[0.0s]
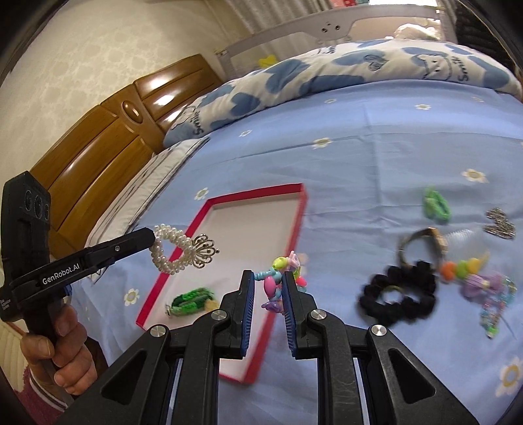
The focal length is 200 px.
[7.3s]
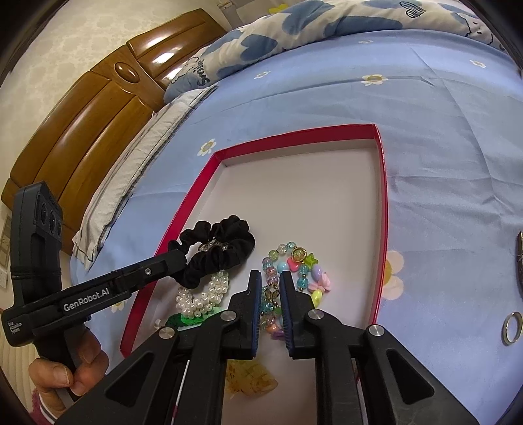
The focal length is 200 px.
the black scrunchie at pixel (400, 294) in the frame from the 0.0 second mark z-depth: 164 millimeters
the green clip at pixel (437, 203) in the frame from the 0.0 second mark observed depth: 189 millimeters
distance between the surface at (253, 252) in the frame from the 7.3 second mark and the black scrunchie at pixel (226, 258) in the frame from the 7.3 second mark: 27 millimeters
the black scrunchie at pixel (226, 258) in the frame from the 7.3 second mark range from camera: 160 millimeters
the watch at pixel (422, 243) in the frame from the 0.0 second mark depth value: 185 millimeters
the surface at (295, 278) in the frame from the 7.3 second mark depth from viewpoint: 140 millimeters
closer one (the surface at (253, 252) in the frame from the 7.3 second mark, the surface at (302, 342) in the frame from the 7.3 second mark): the surface at (302, 342) in the frame from the 7.3 second mark
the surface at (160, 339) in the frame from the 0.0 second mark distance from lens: 61 millimeters
